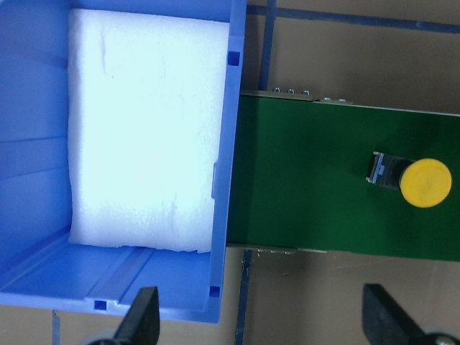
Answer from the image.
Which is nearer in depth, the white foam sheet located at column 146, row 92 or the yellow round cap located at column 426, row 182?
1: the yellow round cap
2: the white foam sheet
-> 1
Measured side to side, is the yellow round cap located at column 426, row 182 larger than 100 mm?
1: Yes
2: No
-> 2
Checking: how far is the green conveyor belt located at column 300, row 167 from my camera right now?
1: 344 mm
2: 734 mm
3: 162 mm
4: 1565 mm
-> 1
